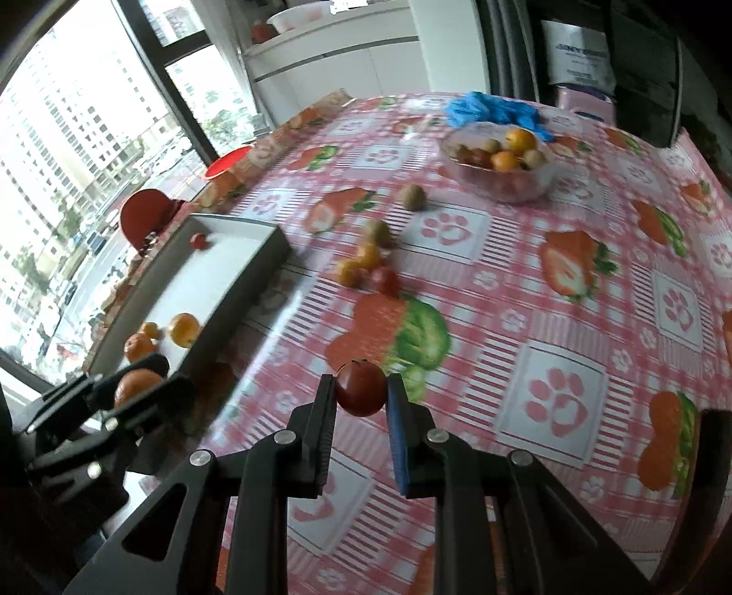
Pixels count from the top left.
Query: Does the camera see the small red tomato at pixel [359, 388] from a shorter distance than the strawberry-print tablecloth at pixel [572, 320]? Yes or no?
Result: Yes
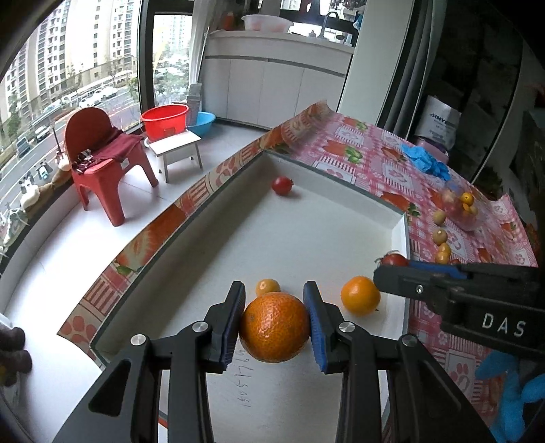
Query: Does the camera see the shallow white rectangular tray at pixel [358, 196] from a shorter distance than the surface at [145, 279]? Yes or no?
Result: No
